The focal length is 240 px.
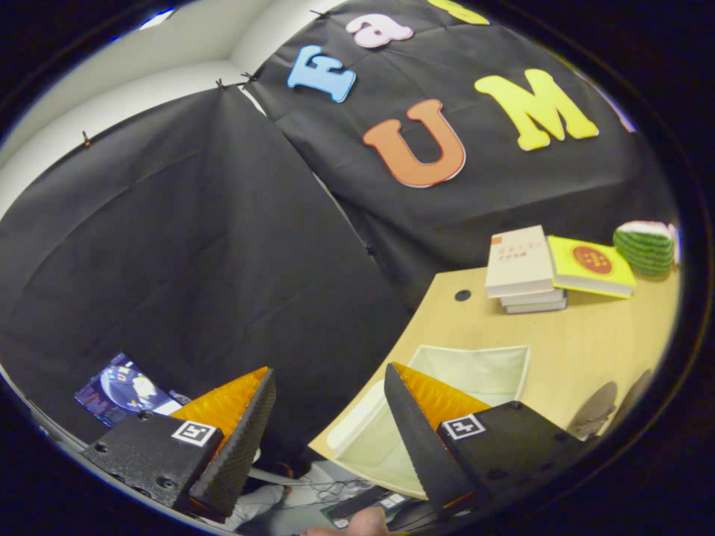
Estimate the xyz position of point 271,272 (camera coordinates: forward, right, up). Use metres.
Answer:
(0.887, -0.325, -0.016)

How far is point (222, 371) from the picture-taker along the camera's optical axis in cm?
75.3

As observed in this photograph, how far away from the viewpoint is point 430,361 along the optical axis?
391 millimetres

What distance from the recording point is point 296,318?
36.13 inches

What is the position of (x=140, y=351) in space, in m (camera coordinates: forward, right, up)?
(0.583, -0.792, -0.355)

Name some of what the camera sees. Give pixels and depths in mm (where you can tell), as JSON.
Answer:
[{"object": "tan book", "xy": [516, 259], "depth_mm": 547}, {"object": "yellow book", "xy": [590, 266]}]

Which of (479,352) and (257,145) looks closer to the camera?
(479,352)

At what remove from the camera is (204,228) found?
0.778 metres

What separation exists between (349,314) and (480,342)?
0.597 meters

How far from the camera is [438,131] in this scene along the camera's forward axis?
67.8 centimetres

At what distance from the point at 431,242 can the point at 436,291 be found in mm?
230

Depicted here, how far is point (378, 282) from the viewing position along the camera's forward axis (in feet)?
3.558

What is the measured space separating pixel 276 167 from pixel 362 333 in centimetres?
90.5

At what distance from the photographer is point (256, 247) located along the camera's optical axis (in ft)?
2.850

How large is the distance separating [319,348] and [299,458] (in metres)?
0.694

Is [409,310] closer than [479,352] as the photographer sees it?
No

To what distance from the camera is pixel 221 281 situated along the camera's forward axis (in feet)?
2.617
